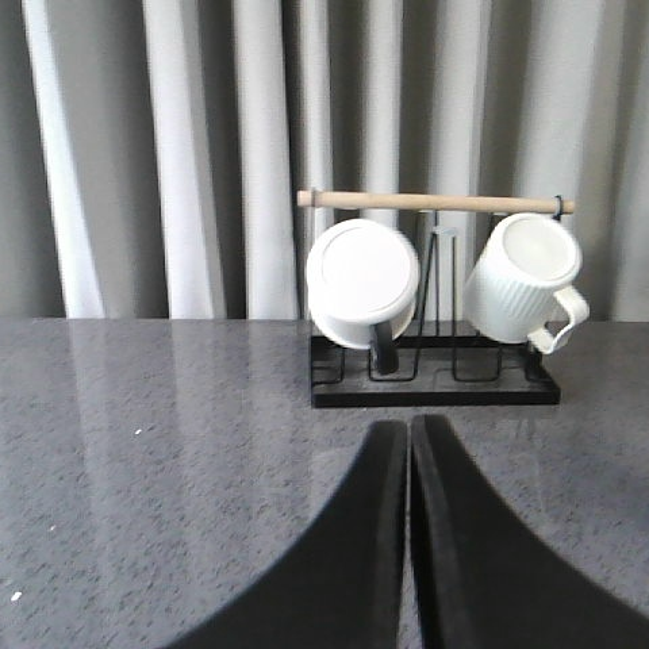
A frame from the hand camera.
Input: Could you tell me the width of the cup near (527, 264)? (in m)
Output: approx. 0.098m
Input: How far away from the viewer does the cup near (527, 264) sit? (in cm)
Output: approx. 52.6cm
